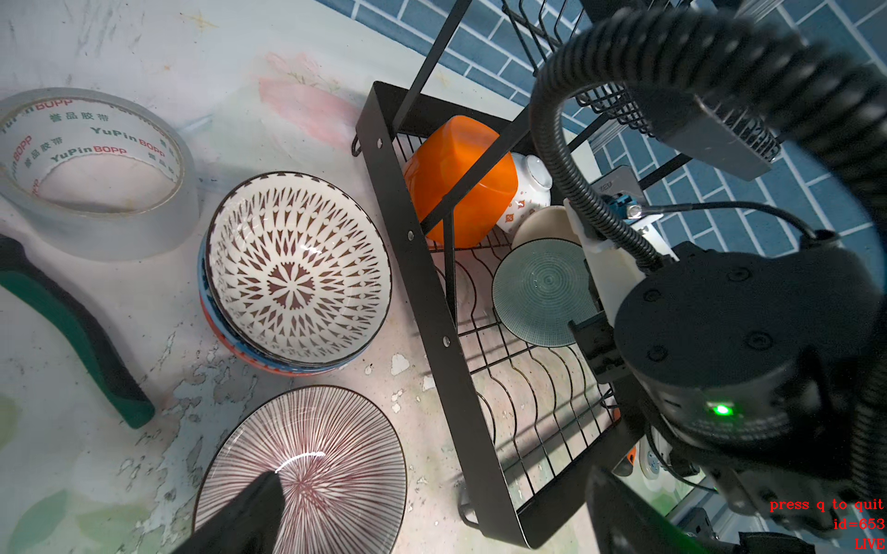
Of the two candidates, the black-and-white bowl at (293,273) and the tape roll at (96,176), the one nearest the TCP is the black-and-white bowl.
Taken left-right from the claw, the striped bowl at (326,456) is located 3.0 inches left.
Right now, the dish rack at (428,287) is 7.5 inches from the gripper tips.
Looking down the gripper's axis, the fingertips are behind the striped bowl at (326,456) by 3.8 inches.
